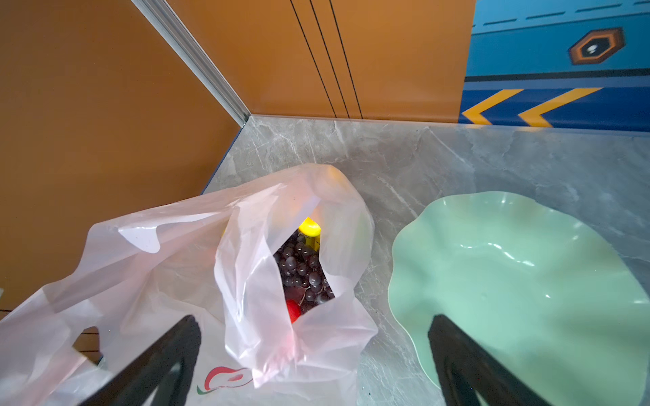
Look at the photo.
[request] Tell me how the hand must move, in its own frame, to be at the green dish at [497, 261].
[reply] right 24.5 centimeters; down 12.2 centimeters; forward 17.2 centimeters
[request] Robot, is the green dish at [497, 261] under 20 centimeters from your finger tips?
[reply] no
